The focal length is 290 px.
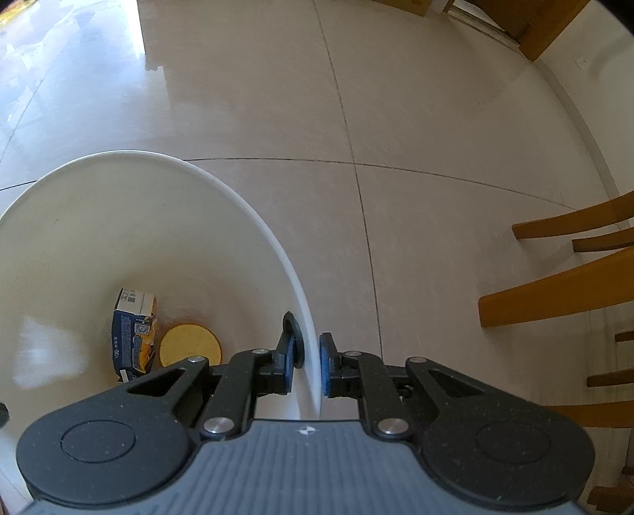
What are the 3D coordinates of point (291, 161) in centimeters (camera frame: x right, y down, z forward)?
(-2.6, -19.1, 46.6)

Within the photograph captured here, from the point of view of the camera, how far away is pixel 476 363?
1.555 ft

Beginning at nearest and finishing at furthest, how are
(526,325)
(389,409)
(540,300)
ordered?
1. (389,409)
2. (540,300)
3. (526,325)

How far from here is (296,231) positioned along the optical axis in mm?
444

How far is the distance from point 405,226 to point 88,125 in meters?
0.63

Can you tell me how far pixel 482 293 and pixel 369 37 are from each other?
74.3 centimetres

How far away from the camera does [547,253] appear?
23.63 inches

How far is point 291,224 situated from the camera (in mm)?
444

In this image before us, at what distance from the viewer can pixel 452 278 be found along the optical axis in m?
0.49

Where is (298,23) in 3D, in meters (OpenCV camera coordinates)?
(-0.022, -0.682, 0.582)

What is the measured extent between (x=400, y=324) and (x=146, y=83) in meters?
0.67

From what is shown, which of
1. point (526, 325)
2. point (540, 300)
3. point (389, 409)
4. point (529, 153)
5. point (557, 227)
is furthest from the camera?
point (529, 153)

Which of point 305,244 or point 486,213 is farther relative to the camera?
point 486,213

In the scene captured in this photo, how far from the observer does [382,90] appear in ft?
1.85

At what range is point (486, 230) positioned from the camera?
545 mm

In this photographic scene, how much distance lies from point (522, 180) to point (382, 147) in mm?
463

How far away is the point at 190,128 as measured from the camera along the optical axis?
439mm

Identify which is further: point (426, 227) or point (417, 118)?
point (417, 118)

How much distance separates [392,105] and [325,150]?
0.23 metres

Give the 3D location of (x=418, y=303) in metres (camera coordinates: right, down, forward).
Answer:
(0.184, 0.044, 0.467)

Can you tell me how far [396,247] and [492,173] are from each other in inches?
15.28

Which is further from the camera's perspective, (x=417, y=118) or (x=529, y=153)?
(x=529, y=153)

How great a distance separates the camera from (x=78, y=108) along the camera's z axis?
401 millimetres
